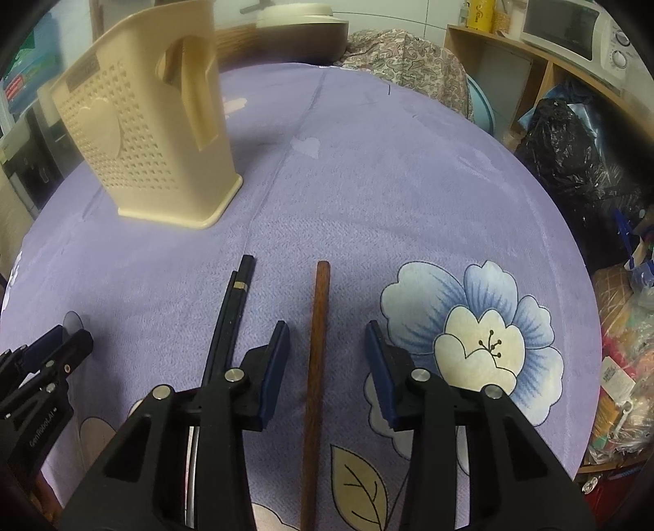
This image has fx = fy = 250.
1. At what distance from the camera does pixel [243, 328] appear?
12.8 cm
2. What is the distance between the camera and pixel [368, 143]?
22.4 cm
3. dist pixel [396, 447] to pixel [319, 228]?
13.7 cm
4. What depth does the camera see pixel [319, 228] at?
16.5 cm
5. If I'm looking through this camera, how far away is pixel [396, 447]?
9.3 cm
